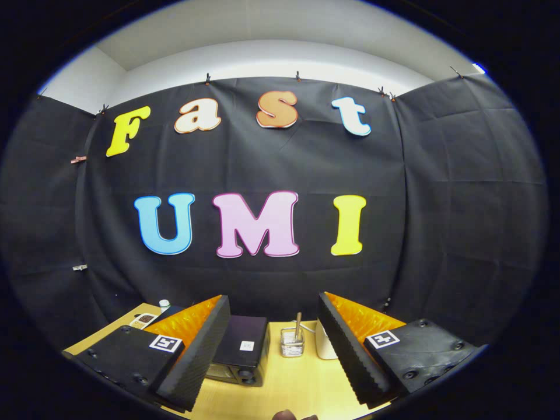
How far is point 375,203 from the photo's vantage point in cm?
87.9

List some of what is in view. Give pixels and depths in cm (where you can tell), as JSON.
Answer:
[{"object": "pale wooden desk", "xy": [293, 391]}, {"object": "small bottle", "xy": [164, 304]}, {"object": "white container", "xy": [325, 347], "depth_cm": 41.9}, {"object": "toaster oven", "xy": [240, 350], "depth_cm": 30.2}, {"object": "flat card", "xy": [146, 319], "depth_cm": 54.5}]

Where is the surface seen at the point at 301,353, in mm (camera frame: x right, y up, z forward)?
(76, -528, 445)

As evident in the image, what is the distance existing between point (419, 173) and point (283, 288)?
0.988 m

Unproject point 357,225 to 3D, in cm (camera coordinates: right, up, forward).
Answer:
(37.6, -8.2, 86.6)

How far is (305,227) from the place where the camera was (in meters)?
0.843

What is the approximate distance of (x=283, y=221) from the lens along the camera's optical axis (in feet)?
2.741

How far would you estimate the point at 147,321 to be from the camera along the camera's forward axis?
21.19 inches

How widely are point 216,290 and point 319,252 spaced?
53.6 centimetres

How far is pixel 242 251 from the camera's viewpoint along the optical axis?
2.679 feet

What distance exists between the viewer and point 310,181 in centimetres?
85.1

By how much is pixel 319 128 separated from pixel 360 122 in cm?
25.5

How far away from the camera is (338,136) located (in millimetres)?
874

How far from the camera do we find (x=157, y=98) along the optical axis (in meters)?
0.776

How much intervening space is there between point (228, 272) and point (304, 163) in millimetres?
673
